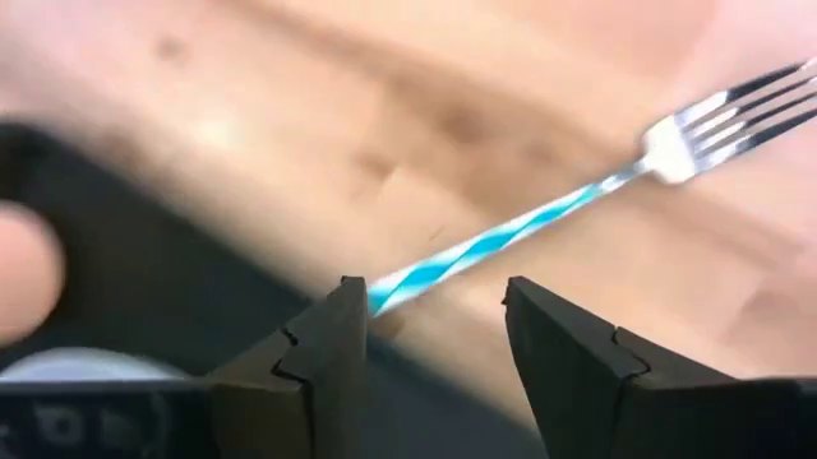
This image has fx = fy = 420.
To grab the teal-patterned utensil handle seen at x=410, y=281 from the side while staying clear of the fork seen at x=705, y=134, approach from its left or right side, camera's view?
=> left
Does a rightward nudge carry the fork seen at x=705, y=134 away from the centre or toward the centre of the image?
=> away from the centre
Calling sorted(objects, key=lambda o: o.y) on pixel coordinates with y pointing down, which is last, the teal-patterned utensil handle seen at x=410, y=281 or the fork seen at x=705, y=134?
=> the teal-patterned utensil handle
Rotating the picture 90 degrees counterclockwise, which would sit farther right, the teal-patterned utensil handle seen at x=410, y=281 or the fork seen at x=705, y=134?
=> the teal-patterned utensil handle
